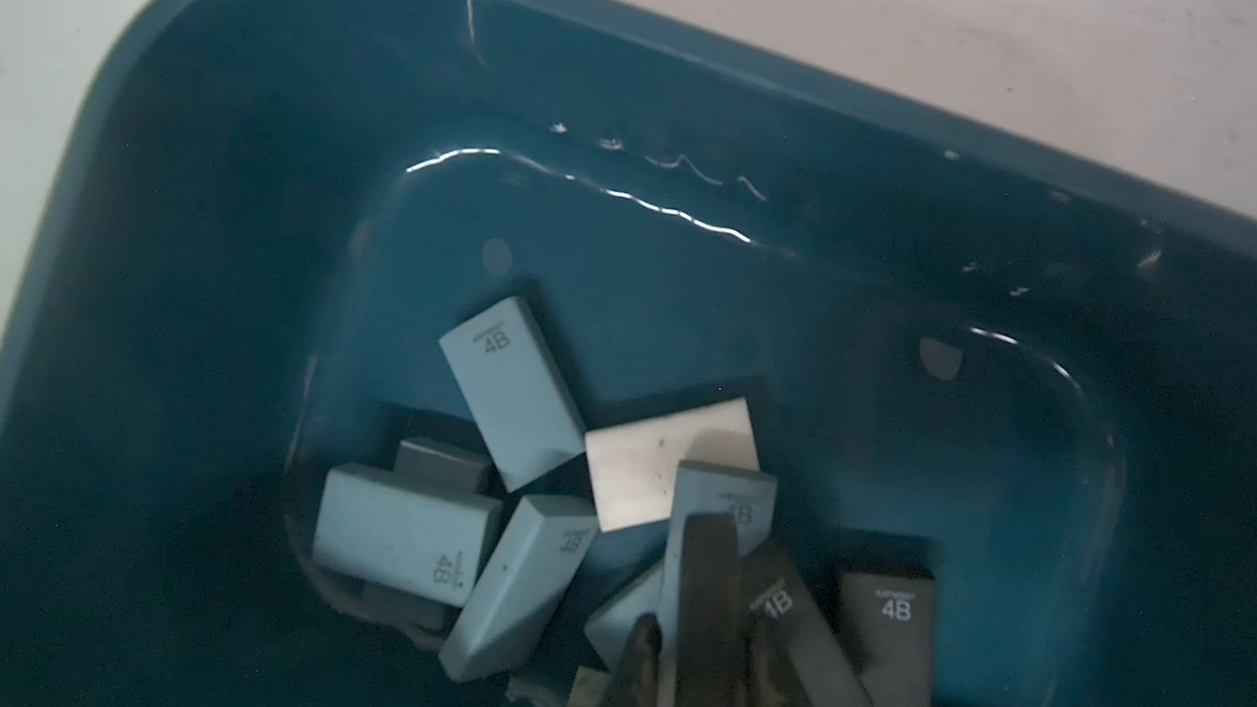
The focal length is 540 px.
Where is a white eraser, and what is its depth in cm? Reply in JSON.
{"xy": [638, 451], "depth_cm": 14.3}
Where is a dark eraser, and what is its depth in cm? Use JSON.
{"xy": [776, 594], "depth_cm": 12.0}
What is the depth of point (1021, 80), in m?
0.150
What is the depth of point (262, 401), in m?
0.151
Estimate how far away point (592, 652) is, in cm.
15.5
